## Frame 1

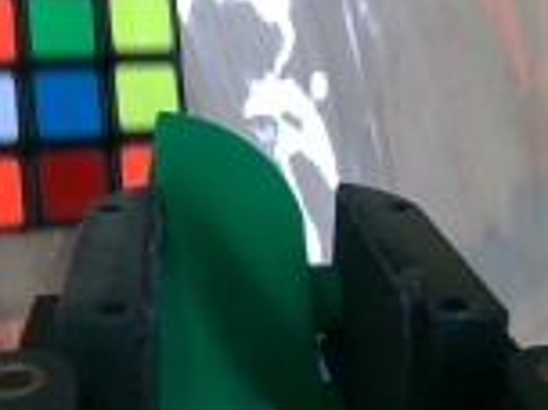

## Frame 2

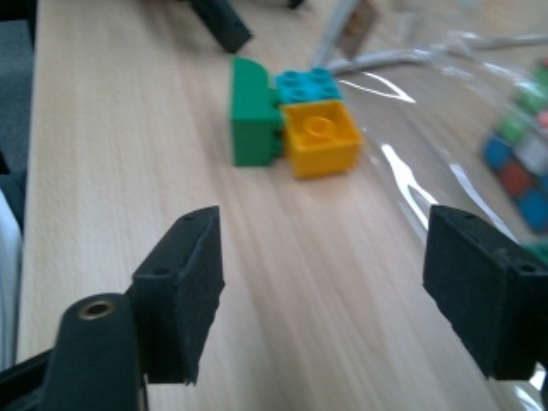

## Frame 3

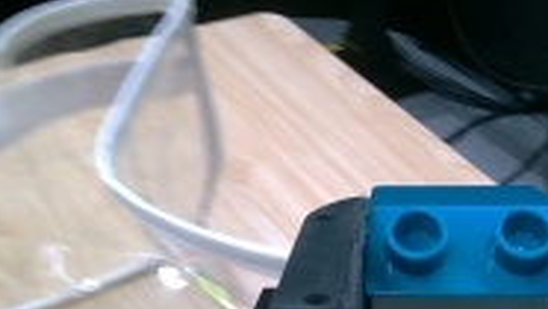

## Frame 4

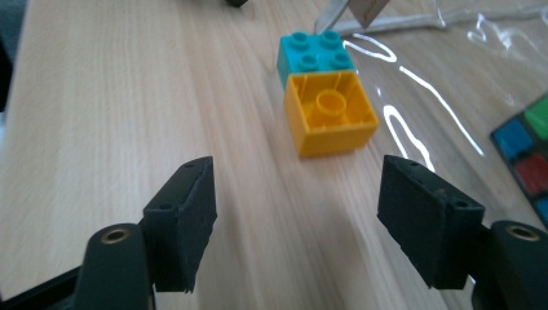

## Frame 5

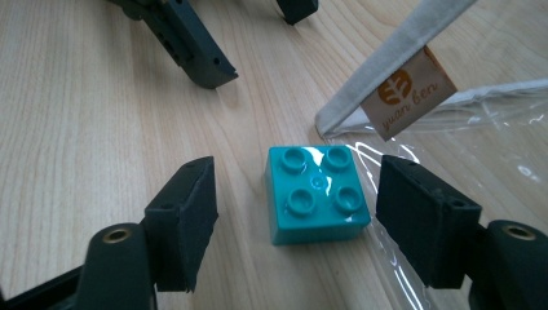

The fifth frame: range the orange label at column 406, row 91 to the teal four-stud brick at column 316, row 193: 4.7 centimeters
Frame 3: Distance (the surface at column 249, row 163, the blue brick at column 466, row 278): 45.7 centimeters
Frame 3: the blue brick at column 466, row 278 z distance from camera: 8.8 centimeters
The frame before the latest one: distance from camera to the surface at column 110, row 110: 13.2 centimeters
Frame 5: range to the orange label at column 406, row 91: 9.6 centimeters
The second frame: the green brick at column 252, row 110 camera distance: 16.6 centimeters
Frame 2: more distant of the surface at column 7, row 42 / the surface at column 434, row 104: the surface at column 7, row 42
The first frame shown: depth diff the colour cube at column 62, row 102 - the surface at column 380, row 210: 7.5 centimeters
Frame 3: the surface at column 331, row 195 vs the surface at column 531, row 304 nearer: the surface at column 531, row 304
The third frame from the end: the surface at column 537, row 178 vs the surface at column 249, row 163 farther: the surface at column 537, row 178
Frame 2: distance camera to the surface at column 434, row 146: 19.9 centimeters
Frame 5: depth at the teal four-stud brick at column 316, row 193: 9.6 centimeters
